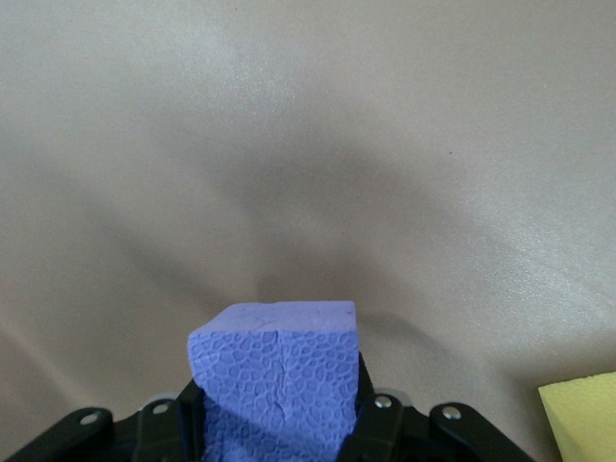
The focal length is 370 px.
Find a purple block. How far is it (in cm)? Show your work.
Position in the image: (274, 366)
Endpoints: (195, 381), (357, 381)
Size in pixels = 357 - 195 = 162 px
True size ≈ 5.2 cm
Distance = focal length · true size / size in pixels = 370 · 5.2 / 162 = 11.9 cm
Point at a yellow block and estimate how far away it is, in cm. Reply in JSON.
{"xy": [580, 404], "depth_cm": 16.8}
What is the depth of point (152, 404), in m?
0.115
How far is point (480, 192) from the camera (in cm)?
18.9
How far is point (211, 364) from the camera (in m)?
0.119
